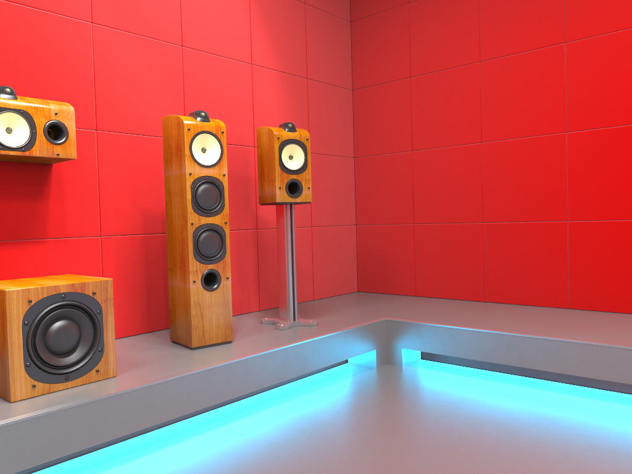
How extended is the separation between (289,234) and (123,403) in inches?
49.7

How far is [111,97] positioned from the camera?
263cm

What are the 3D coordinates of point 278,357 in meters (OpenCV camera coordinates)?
(-0.16, 0.52, 2.37)

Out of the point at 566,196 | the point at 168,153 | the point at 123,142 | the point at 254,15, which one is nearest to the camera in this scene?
the point at 168,153

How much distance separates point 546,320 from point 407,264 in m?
1.17

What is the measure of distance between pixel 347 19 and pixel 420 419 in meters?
2.98

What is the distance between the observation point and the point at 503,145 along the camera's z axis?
3.32 metres

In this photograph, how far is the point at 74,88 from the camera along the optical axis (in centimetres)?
250

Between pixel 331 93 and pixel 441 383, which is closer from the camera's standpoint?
pixel 441 383

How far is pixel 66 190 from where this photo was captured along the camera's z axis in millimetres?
2470

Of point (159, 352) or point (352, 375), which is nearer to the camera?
point (159, 352)

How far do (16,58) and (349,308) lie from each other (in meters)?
2.15

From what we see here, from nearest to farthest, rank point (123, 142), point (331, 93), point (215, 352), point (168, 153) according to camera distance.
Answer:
point (215, 352), point (168, 153), point (123, 142), point (331, 93)

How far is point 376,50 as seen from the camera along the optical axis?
3.91m

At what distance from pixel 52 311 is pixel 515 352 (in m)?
1.95

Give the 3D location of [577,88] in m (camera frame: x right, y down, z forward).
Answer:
(1.45, -0.82, 3.03)

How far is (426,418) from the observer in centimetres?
218

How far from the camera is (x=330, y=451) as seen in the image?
1890mm

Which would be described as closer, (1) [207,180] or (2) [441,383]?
(1) [207,180]

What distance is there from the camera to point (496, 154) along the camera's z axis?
11.0 feet

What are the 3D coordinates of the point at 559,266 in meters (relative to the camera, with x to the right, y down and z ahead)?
(1.40, 0.17, 3.14)

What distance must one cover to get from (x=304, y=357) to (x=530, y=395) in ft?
3.32

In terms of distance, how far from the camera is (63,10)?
2.46m
